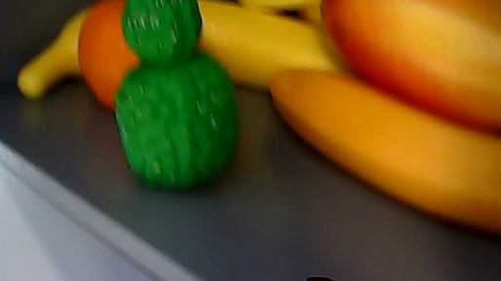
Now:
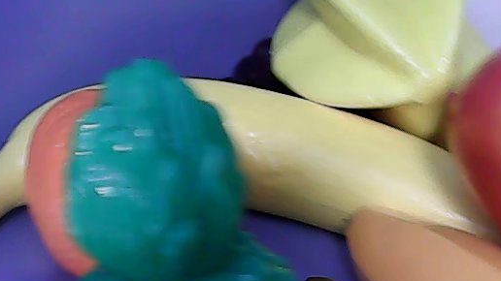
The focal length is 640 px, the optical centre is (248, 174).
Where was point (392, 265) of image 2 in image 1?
[287, 89]
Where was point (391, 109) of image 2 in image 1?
[299, 10]
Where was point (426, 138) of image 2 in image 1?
[320, 27]
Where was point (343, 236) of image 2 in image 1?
[268, 93]
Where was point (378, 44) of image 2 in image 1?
out of view
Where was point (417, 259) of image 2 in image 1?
[299, 83]
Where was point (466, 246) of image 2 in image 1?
[324, 74]
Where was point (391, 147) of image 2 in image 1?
[296, 31]
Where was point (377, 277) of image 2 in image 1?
[279, 96]
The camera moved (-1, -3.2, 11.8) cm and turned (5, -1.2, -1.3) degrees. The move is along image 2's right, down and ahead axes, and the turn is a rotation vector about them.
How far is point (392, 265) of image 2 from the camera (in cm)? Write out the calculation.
Match in image 1: (287, 89)
Lens distortion: small
Without the rotation = (287, 89) rotated by (-5, 1.2, 1.3) degrees = (301, 146)
Disparity in y = 146 - 265 = -119 px
Pixels from centre = 146 - 174 = -28 px
Depth = (focal length * move down - pixels from centre * move ahead) / disparity = (640 * (-3.2) - (-28) * 11.8) / (-119) = (-2048 - (-330.4)) / (-119) = -1717.6 / (-119) = 14.4 cm
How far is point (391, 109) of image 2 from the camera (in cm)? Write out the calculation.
Match in image 1: (299, 10)
Lens distortion: small
Without the rotation = (299, 10) rotated by (-5, 1.2, 1.3) degrees = (314, 69)
Disparity in x = 314 - 391 = -77 px
Pixels from centre = 314 - 248 = 66 px
Depth = (focal length * move right - pixels from centre * move ahead) / disparity = (640 * (-1) - 66 * 11.8) / (-77) = (-640 - 778.8) / (-77) = -1418.8 / (-77) = 18.4 cm
